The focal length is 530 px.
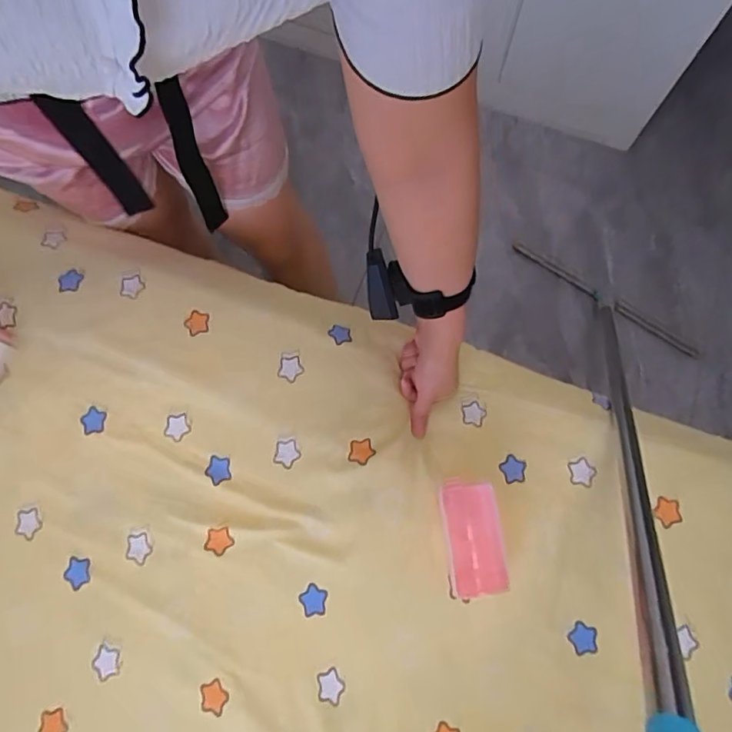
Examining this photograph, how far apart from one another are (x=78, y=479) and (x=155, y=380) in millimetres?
137

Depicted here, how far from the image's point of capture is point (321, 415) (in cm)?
60.7

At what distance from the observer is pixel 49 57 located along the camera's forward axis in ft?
0.86

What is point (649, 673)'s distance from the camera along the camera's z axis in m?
0.29

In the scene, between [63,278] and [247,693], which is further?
[63,278]

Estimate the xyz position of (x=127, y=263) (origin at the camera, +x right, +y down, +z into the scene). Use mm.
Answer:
(-298, -128, 657)

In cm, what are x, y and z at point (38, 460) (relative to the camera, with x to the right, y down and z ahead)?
(-37.3, 10.7, 59.9)

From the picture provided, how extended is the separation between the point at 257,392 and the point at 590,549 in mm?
404

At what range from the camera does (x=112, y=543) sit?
578 millimetres

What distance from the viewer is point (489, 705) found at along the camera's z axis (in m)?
0.53

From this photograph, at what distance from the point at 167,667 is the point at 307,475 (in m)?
0.24

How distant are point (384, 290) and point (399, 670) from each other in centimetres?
39.3

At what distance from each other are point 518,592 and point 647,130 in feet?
3.82

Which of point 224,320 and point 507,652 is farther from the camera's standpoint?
point 224,320

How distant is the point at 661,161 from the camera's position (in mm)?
1217

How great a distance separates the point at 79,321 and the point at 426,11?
0.54 meters

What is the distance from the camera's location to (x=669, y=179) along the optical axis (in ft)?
3.94

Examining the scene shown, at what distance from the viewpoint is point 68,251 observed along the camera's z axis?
0.66m

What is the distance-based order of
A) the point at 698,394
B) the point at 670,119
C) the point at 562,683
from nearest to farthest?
the point at 562,683, the point at 698,394, the point at 670,119

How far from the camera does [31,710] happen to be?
539 mm

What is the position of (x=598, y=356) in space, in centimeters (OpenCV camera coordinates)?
(50.9, -2.1, 115.3)

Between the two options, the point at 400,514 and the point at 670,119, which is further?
the point at 670,119

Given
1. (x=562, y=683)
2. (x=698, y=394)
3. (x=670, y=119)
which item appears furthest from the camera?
(x=670, y=119)
